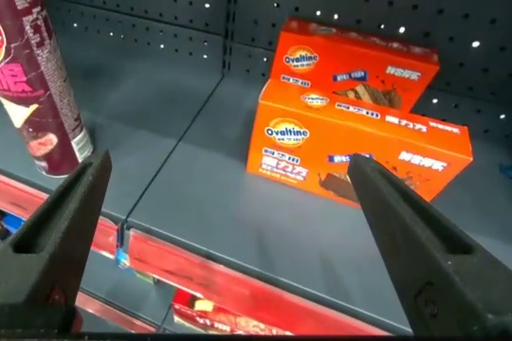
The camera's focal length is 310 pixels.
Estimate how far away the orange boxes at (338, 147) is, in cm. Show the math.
Real size ≈ 17.3 cm
Edge pixels: (254, 126), (452, 177)
Apparent size = √((452 − 254)² + (177 − 126)²) = 204 px
Distance = focal length × real size ÷ apparent size = 310 × 17.3 ÷ 204 = 26.3 cm
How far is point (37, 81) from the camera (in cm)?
25.0
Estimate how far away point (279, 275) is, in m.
0.276
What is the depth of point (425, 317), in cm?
8.1
